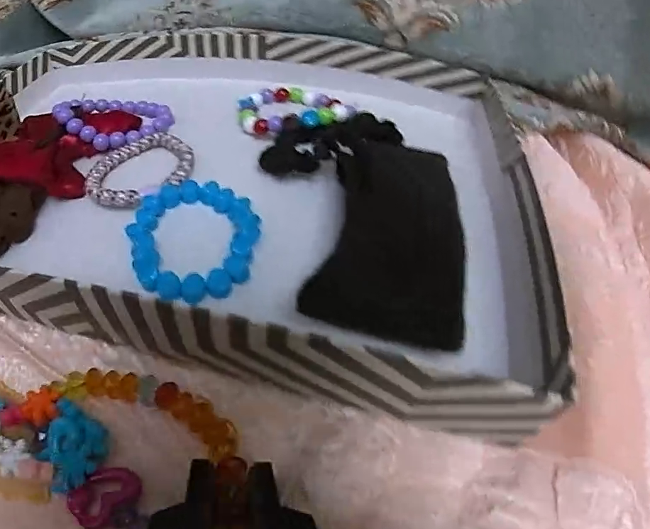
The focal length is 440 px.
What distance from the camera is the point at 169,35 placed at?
0.881ft

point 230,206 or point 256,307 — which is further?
point 230,206

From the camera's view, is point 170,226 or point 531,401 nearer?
point 531,401

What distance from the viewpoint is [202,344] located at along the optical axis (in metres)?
0.12

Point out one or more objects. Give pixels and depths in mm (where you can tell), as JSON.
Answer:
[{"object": "peach bedspread", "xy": [598, 480]}, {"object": "striped tray", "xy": [172, 339], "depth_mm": 119}, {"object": "blue bead bracelet", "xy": [199, 239]}, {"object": "amber bead bracelet", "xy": [172, 398]}, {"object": "black pouch", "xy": [391, 247], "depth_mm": 139}, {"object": "magenta heart charm", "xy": [110, 495], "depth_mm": 96}]

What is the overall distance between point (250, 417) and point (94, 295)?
59mm

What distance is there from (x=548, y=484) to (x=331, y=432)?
7.5cm

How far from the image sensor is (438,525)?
106mm

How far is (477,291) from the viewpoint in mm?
171

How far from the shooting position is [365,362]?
0.349ft

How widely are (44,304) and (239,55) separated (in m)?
0.23

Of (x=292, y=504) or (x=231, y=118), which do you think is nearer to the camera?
(x=292, y=504)

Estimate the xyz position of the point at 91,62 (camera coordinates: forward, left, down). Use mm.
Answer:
(283, 168, -170)

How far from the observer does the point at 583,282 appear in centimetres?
16.8

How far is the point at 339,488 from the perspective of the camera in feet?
0.36

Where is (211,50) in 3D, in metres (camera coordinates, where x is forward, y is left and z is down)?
(0.274, 0.069, -0.154)

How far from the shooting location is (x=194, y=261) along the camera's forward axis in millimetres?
165

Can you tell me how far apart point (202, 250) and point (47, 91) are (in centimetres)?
24.4
